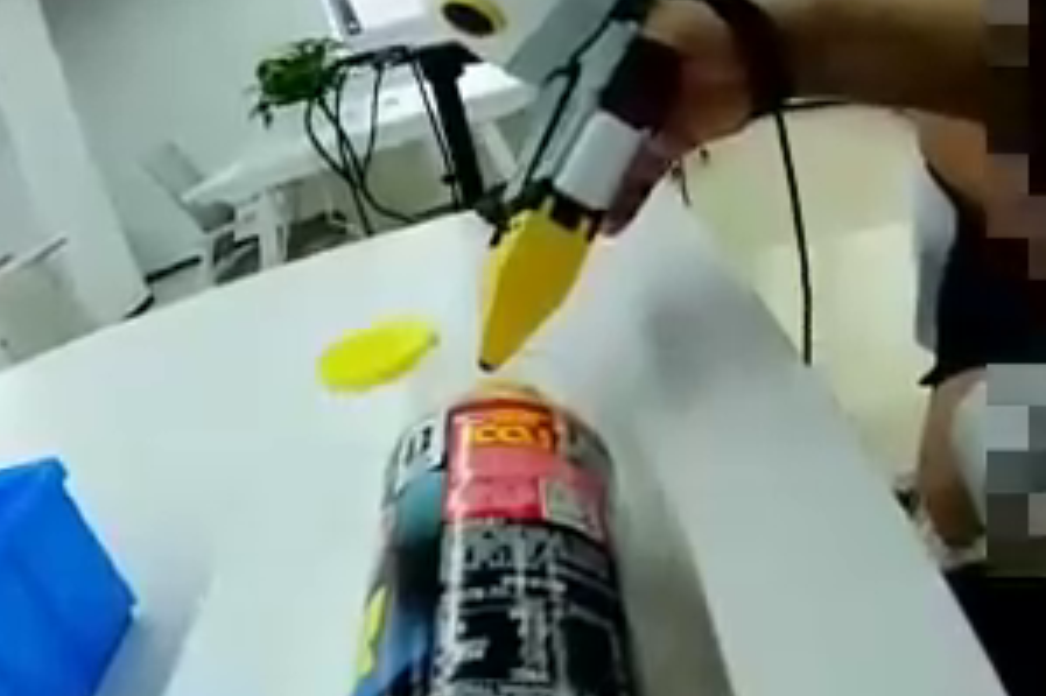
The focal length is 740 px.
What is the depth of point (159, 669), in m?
0.243
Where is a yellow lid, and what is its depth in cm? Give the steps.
Pixel: (379, 354)
Opposite edges: (321, 373), (437, 334)
Apparent size = sqrt((437 - 321)^2 + (373 - 334)^2) = 122 px
Physical size ≈ 7.3 cm
Distance = focal length * physical size / apparent size = 740 * 7.3 / 122 = 44.3 cm
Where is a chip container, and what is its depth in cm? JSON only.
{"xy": [498, 655], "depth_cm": 11.6}
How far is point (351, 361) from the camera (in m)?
0.424
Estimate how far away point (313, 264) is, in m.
0.660
